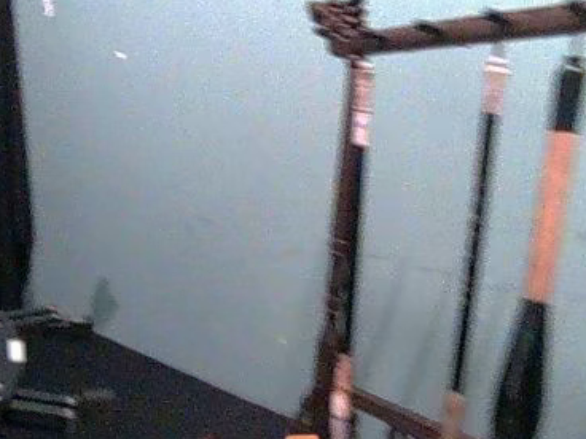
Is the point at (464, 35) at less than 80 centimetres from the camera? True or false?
True.
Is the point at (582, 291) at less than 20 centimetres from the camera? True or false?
False.
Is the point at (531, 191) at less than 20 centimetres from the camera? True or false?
False.
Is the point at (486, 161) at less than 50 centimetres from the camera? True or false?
True.
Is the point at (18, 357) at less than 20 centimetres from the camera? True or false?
False.
